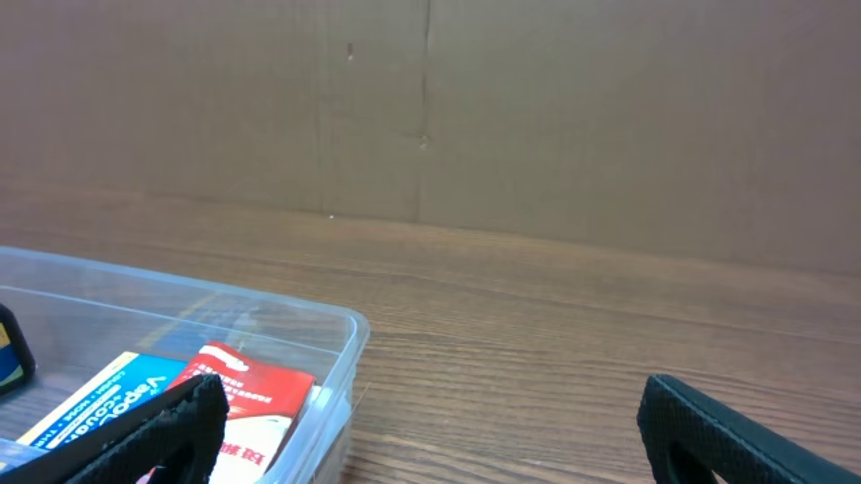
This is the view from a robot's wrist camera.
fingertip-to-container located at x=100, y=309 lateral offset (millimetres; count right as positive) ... -244
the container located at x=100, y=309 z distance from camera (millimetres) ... 321
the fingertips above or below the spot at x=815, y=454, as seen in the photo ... above
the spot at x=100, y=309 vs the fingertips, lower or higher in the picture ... higher
